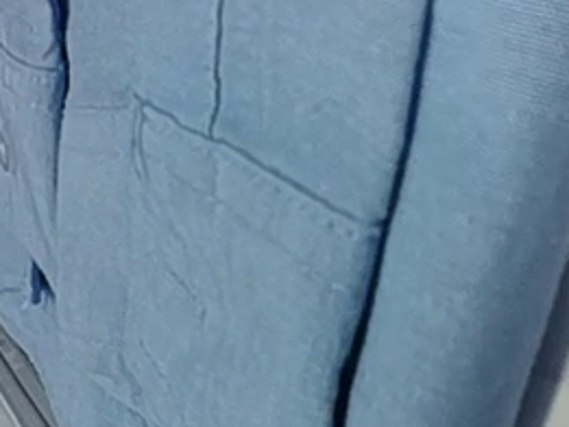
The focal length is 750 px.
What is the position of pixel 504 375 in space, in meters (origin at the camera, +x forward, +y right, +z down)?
(0.072, 0.022, 0.016)

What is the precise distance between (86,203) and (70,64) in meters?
0.028

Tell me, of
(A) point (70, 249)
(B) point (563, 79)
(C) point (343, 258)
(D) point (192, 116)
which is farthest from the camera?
(A) point (70, 249)

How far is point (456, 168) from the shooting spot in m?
0.068

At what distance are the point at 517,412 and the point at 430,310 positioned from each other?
20mm

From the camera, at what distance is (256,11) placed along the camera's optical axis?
0.089 metres

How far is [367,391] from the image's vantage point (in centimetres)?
8.3

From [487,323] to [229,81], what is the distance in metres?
0.048

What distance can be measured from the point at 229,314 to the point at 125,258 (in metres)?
0.035

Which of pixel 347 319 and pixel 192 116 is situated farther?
pixel 192 116

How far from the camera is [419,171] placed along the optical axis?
2.83 inches

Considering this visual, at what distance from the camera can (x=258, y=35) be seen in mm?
90

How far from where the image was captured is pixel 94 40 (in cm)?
13.1

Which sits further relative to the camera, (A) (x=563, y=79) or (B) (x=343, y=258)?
(B) (x=343, y=258)

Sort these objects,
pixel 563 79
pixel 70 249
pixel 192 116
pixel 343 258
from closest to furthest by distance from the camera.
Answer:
pixel 563 79 → pixel 343 258 → pixel 192 116 → pixel 70 249

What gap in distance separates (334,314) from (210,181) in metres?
0.029

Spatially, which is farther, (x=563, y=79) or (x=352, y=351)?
(x=352, y=351)

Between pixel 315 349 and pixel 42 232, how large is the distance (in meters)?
0.105

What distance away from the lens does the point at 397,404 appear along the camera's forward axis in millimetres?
78

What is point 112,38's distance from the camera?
0.125m

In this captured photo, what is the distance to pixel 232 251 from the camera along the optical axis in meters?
0.103

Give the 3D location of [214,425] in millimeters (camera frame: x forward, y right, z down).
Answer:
(116, -11, 34)

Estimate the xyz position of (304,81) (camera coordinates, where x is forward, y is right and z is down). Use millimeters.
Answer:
(84, 2, -15)
